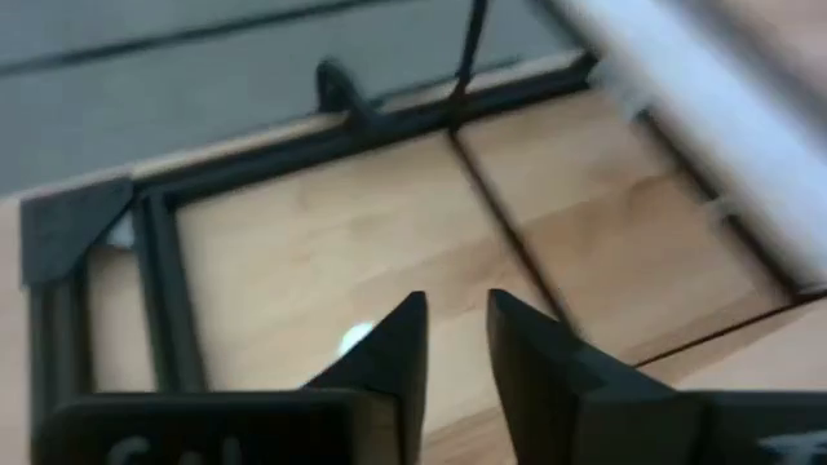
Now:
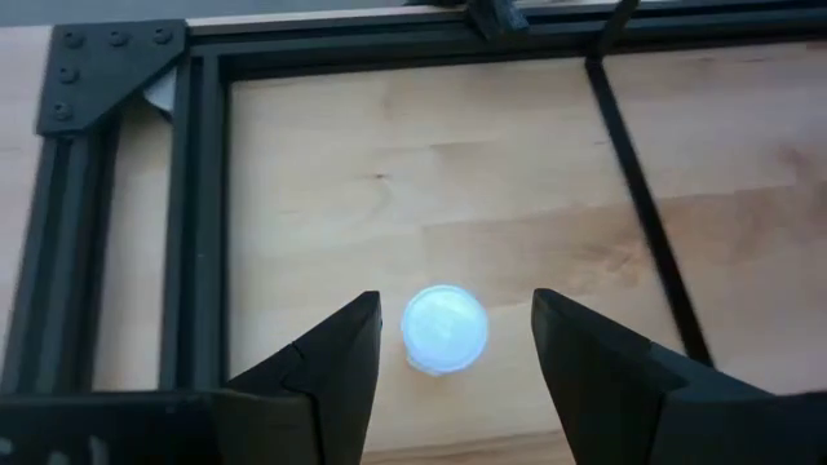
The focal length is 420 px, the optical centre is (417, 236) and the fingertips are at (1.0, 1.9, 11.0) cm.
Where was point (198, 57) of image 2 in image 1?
[146, 199]
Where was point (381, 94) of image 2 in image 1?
[296, 192]
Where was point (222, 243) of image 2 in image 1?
[196, 335]
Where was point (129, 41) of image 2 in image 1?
[87, 201]
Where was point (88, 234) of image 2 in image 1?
[83, 354]
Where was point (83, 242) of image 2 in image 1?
[80, 361]
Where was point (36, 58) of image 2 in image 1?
[11, 228]
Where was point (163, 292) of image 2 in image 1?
[156, 383]
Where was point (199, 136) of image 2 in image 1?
[158, 256]
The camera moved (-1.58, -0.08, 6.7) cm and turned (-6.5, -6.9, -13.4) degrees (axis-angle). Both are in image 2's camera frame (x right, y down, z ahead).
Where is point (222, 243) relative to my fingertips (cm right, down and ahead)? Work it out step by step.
Same point in image 1: (196, 335)
Lens distortion: small
Corrected for the turn = (196, 335) rotated by (6.5, 6.9, 13.4) degrees = (249, 238)
Disparity in x = 249 - 222 = 27 px
Pixels from centre = 249 - 417 = -168 px
Depth = (focal length * move right - pixels from centre * move ahead) / disparity = (420 * (-1.58) - (-168) * 6.7) / 27 = (-663.6 - (-1125.6)) / 27 = 462 / 27 = 17.1 cm
Right of the camera = (x - centre x) * depth / focal length = (222 - 417) * 17.1 / 420 = -7.9 cm
Down from the camera = (y - centre y) * depth / focal length = (243 - 236) * 17.1 / 420 = 0.3 cm
Offset = (right, down, depth) - fingertips = (-7.9, 0.3, 17.1) - (1.0, 1.9, 11.0) = (-8.9, -1.6, 6.1) cm
Would the fingertips close on that exact spot? no
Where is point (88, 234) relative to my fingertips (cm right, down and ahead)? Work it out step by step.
Same point in image 1: (83, 354)
Lens distortion: small
Corrected for the turn = (83, 354) rotated by (6.5, 6.9, 13.4) degrees = (152, 230)
Disparity in x = 152 - 88 = 64 px
Pixels from centre = 152 - 417 = -265 px
Depth = (focal length * move right - pixels from centre * move ahead) / disparity = (420 * (-1.58) - (-265) * 6.7) / 64 = (-663.6 - (-1775.5)) / 64 = 1111.9 / 64 = 17.4 cm
Right of the camera ~ -13.8 cm
Down from the camera ~ -0.1 cm
Offset = (right, down, depth) - fingertips = (-13.8, -0.1, 17.4) - (1.0, 1.9, 11.0) = (-14.8, -2.0, 6.4) cm
Would the fingertips close on that exact spot? no
